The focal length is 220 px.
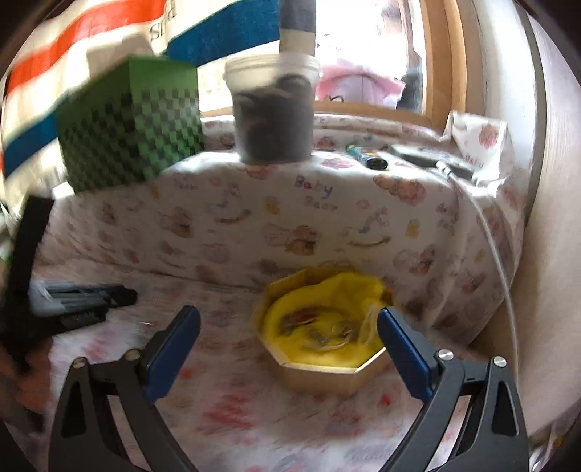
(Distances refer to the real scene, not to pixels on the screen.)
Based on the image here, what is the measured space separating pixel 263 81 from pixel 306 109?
0.048 meters

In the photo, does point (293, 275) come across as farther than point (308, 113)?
Yes

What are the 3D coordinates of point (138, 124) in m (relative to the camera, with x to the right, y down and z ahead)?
(-0.137, -0.110, 0.146)

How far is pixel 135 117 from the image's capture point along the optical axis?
13.9 cm

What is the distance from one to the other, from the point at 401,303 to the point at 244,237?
0.643 ft

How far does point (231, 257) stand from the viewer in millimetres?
236

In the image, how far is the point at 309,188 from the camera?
177mm

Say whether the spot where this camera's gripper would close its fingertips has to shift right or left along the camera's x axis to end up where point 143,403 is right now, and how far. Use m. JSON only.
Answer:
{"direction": "left", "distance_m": 0.044}

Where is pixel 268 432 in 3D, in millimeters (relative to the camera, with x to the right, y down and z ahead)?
(-16, 139, 120)

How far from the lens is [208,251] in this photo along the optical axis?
237 millimetres

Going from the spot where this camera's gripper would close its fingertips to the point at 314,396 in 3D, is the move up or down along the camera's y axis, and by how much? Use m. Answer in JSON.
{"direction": "down", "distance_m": 0.082}

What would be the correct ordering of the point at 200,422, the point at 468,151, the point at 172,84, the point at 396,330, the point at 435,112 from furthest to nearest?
the point at 435,112 → the point at 468,151 → the point at 172,84 → the point at 200,422 → the point at 396,330

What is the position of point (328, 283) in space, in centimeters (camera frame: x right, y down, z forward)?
(3.8, 3.7, 21.3)

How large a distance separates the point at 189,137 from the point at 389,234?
255 millimetres

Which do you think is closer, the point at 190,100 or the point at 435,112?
the point at 190,100

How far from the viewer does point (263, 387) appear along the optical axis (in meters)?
0.155

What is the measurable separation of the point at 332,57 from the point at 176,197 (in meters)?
0.321

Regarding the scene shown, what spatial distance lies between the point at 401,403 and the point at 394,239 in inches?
5.92

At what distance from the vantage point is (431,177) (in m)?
0.163

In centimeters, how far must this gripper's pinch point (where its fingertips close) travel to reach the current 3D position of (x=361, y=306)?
8.5

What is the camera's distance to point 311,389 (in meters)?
0.141

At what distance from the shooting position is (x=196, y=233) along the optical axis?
226mm

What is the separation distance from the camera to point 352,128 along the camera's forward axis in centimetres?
24.2

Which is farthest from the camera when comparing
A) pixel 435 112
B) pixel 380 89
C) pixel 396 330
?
pixel 380 89

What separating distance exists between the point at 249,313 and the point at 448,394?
206mm

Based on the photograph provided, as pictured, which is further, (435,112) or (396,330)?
(435,112)

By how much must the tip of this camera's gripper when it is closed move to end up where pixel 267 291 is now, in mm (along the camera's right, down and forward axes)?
(-21, 7, 75)
